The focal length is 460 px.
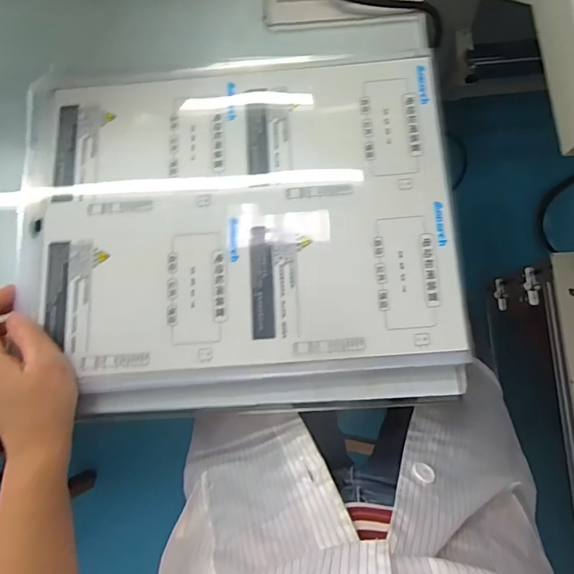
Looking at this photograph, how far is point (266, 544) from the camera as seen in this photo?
0.38m

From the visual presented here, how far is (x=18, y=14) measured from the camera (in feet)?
1.52

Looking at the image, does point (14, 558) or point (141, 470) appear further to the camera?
point (141, 470)

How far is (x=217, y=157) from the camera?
426mm

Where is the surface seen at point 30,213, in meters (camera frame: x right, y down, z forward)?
(-0.233, -0.071, 0.444)

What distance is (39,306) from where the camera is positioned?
44.0 centimetres

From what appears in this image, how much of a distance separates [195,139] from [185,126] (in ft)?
0.05

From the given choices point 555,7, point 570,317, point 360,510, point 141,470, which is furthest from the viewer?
point 141,470

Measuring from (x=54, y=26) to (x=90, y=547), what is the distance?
4.308 feet

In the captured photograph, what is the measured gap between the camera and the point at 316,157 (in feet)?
1.34

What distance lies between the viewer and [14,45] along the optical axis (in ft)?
1.54

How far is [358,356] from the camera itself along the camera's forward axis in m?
0.39

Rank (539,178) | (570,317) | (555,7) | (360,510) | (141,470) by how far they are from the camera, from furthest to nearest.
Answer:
(141,470)
(539,178)
(570,317)
(555,7)
(360,510)

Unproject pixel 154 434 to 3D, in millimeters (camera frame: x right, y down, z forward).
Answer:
(-371, 411, 1450)

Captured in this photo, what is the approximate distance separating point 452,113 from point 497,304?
1.868 ft

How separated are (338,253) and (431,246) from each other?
3.18 inches

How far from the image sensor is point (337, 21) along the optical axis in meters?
0.45

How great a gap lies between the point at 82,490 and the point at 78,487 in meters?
0.02

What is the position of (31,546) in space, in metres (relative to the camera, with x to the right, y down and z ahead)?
(-0.191, 0.193, 0.404)

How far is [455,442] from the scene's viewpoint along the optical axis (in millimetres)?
461

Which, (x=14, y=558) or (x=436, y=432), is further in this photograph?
(x=436, y=432)

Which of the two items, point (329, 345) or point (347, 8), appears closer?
point (329, 345)

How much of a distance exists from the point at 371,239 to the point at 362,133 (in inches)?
3.97
